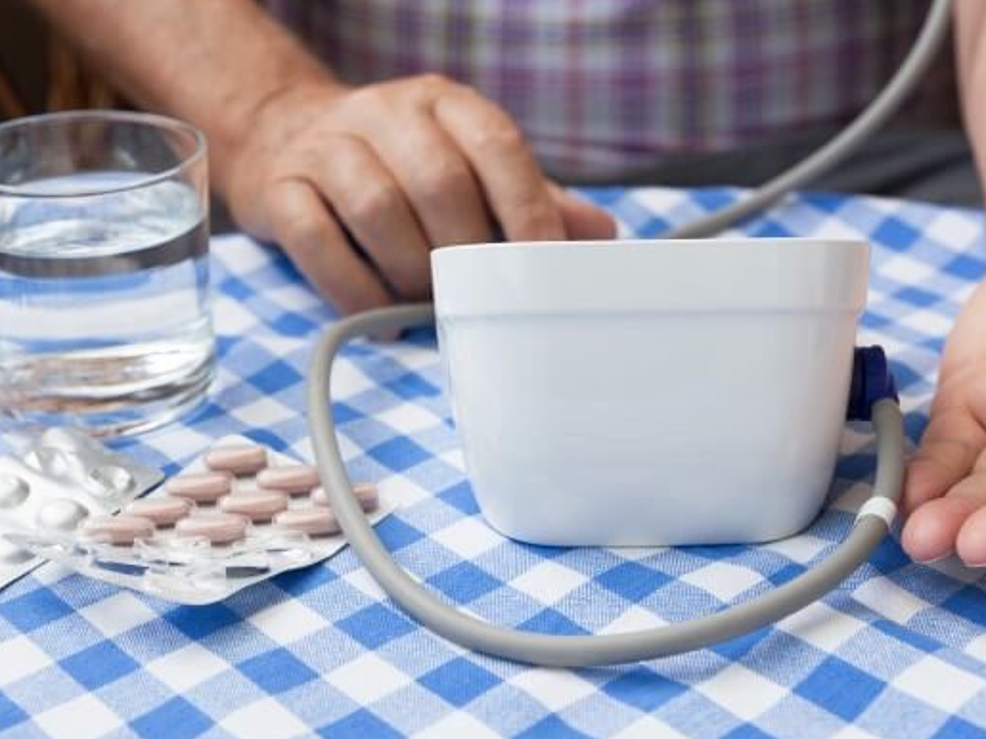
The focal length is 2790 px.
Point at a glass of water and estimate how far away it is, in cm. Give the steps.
Pixel: (89, 268)
Opposite edges: (66, 115), (108, 433)
Span in the image = sqrt((108 - 66)^2 + (433 - 115)^2) = 321 px
True span ≈ 9.3 cm
Distance = focal length * true span / span in the image = 2790 * 9.3 / 321 = 80.8 cm
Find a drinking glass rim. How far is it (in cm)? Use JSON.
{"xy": [77, 119], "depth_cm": 85.7}
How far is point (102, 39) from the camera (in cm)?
107.9
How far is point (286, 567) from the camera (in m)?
0.717
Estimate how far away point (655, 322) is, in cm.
70.2
